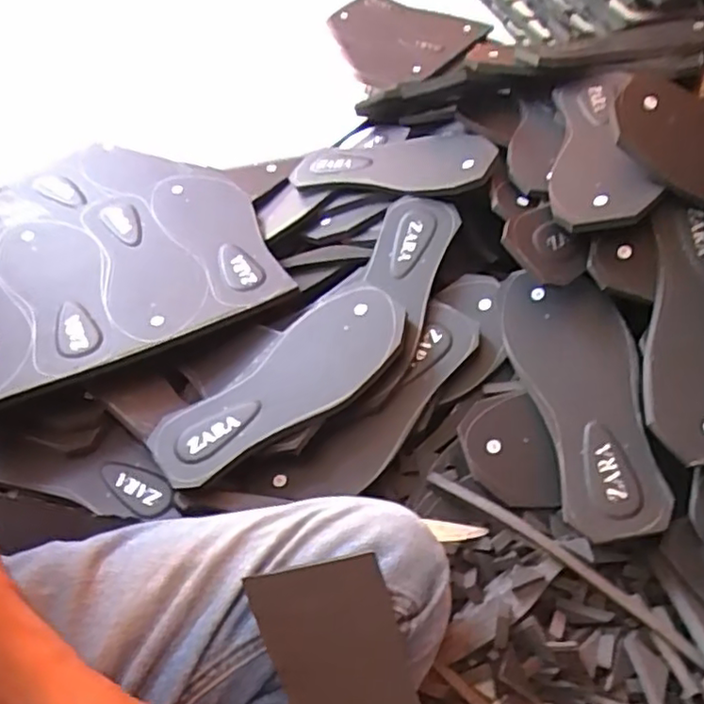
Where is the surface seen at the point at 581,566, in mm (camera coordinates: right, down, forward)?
(178, 167, 487)

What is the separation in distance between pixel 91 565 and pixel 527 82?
0.641 metres

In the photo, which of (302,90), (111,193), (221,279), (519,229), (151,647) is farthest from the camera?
(302,90)

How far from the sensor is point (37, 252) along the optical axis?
695 mm

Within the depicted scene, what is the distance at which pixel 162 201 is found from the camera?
2.483 ft

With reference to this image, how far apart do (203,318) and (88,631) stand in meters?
0.302

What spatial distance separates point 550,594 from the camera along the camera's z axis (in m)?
0.497

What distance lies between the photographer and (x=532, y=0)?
112.5 cm

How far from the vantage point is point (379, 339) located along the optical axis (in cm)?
55.8

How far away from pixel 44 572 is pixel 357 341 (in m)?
0.300

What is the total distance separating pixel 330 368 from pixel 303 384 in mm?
27

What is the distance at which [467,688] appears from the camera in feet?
1.503

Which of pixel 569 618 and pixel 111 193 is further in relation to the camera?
pixel 111 193

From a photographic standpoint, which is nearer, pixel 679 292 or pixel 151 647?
pixel 151 647

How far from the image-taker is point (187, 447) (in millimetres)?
547

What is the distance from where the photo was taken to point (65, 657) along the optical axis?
0.318m

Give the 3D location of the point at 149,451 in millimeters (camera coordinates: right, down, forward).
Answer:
(-183, 90, 578)

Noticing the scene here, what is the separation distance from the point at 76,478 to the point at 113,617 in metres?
0.218

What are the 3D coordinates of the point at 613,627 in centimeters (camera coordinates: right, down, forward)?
(20.1, 21.1, 48.2)

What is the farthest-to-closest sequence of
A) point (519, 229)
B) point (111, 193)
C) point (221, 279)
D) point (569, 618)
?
point (111, 193) → point (221, 279) → point (519, 229) → point (569, 618)

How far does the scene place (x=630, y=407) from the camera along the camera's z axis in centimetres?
52.2

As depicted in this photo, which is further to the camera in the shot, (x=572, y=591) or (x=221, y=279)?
(x=221, y=279)

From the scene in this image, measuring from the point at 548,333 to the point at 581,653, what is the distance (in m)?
0.265
